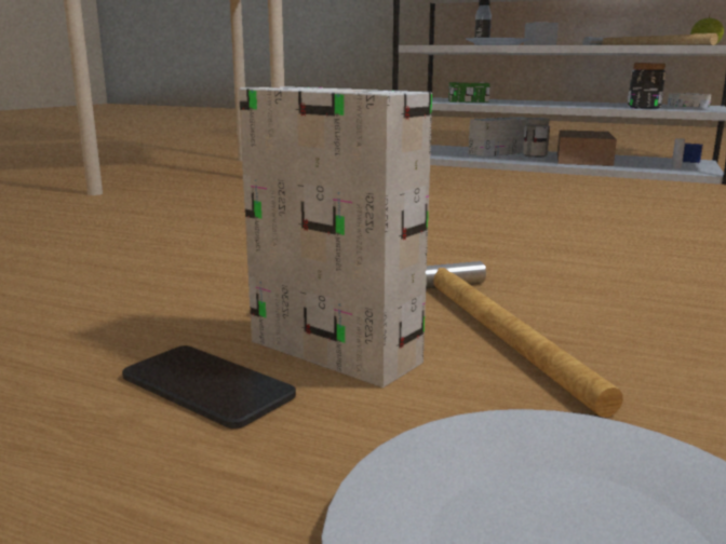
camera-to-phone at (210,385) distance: 52.5 cm
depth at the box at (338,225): 52.5 cm
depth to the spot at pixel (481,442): 44.0 cm
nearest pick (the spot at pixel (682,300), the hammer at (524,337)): The hammer at (524,337)
